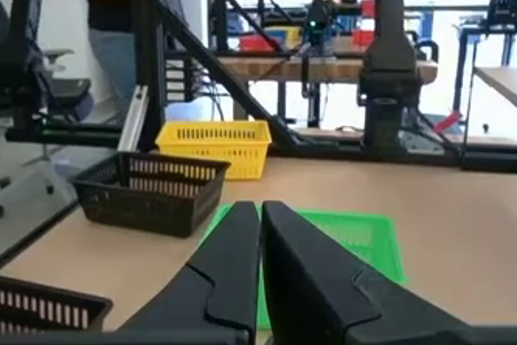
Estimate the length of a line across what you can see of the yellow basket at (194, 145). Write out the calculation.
Physical size ≈ 14.9 cm
Opposite edges: (160, 150), (266, 150)
Size in the image = 266 − 160 = 106 px
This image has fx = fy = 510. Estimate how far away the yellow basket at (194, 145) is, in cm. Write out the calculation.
Depth = focal length × physical size / size in the image = 510 × 14.9 / 106 = 71.7 cm
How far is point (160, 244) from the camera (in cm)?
52.7
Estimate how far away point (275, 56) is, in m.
2.112
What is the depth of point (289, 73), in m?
2.066
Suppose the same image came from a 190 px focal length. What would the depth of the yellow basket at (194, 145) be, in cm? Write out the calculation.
Depth = focal length × physical size / size in the image = 190 × 14.9 / 106 = 26.7 cm
